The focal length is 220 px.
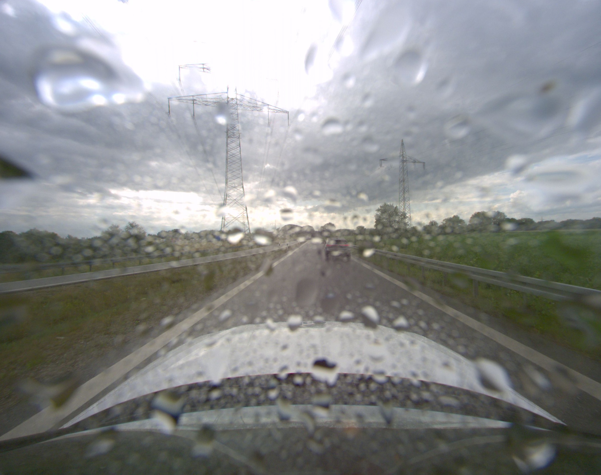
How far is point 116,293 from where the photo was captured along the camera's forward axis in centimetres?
729

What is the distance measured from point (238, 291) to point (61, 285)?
6.30 meters

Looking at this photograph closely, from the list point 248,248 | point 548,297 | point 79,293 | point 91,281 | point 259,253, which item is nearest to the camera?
point 548,297

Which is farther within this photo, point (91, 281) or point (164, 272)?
point (164, 272)

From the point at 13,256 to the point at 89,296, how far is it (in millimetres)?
77947

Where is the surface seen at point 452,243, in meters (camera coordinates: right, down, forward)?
(8.16, 0.40, 12.38)

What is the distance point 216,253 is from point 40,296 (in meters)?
21.0

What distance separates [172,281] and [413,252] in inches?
507

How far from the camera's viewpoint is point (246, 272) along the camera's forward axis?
10342 millimetres

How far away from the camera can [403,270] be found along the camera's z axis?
906cm

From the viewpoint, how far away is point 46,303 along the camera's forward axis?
5966mm

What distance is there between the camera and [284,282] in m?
7.79

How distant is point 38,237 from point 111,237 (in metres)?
14.9

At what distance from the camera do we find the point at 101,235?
197ft

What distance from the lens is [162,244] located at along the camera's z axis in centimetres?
6989

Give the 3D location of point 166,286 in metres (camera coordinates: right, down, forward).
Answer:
(-5.34, 1.92, 8.67)

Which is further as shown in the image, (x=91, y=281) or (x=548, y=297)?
(x=91, y=281)

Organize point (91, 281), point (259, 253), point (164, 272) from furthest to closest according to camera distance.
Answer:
point (259, 253), point (164, 272), point (91, 281)

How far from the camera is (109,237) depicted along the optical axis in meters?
60.9

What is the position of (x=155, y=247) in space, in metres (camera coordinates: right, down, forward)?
(-44.57, 3.24, 67.30)

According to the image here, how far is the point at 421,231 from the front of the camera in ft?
44.4

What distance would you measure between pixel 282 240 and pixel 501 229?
23.5 meters

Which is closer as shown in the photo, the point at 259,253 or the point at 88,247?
the point at 259,253
